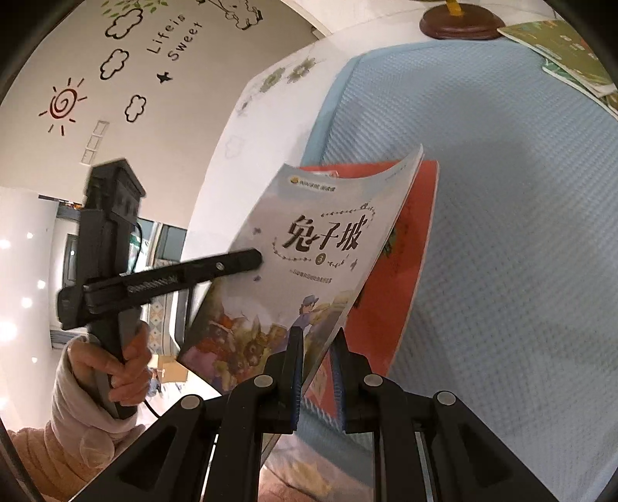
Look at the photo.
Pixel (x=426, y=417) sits 6.5 centimetres from the camera.
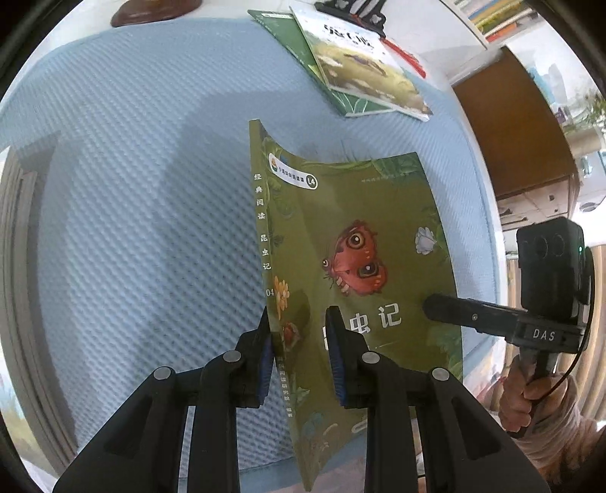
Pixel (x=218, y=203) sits 14.3 centimetres from the camera.
